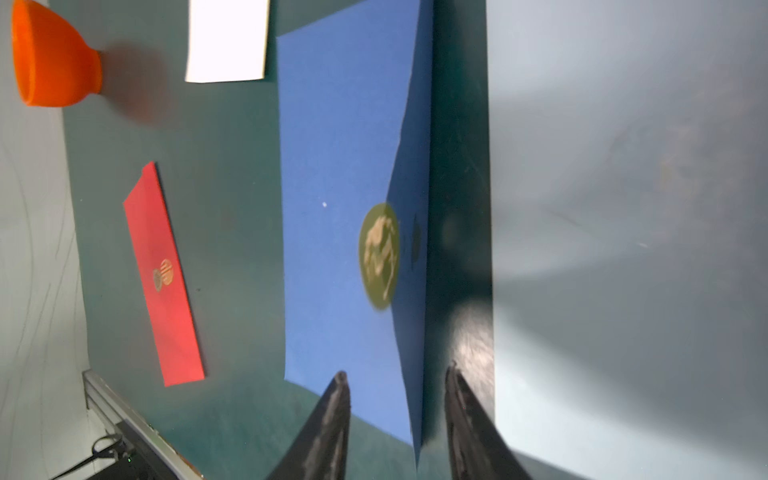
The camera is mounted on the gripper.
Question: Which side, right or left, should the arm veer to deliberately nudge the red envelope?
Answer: left

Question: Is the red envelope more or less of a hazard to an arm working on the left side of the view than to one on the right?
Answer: more

